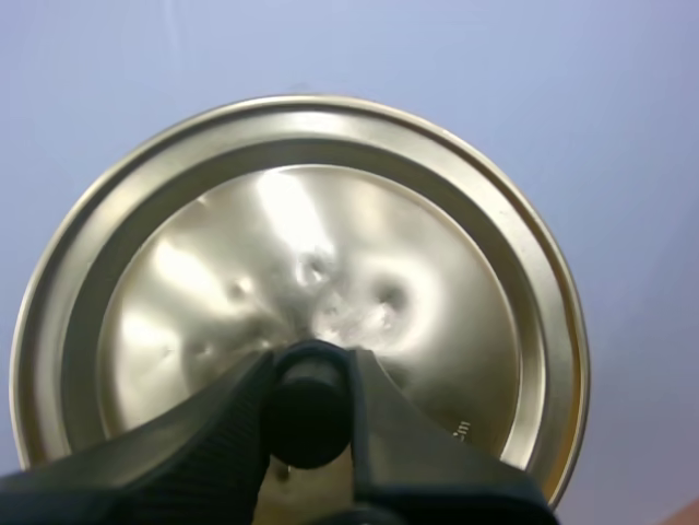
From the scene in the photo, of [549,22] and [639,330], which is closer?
[549,22]

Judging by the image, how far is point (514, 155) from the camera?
1.210ft

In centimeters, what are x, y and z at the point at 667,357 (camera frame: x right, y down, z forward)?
(33.2, 10.4, 44.8)

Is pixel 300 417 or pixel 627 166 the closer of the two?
pixel 300 417

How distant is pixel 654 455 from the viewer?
47.4cm

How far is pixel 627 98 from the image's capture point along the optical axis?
377mm

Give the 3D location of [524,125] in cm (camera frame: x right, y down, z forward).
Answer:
(14.5, -11.6, 36.5)

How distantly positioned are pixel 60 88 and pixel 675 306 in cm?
59.6

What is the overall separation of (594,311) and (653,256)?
8.0 cm

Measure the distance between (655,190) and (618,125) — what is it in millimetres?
77

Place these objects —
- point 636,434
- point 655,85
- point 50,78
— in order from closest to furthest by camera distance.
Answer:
1. point 50,78
2. point 655,85
3. point 636,434

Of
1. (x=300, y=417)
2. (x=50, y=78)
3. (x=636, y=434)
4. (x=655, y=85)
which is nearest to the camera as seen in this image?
(x=300, y=417)

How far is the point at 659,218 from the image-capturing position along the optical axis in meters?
0.41

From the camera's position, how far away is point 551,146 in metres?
0.37

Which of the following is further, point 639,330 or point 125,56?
point 639,330

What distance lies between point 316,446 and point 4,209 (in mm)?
345

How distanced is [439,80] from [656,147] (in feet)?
0.72

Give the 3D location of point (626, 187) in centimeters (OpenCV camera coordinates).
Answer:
(25.4, -6.8, 39.6)

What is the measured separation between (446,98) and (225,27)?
186 millimetres

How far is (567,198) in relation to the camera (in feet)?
1.27

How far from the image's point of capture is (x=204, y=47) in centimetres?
33.1

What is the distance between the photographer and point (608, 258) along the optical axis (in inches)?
16.10

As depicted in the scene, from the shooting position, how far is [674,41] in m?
0.37
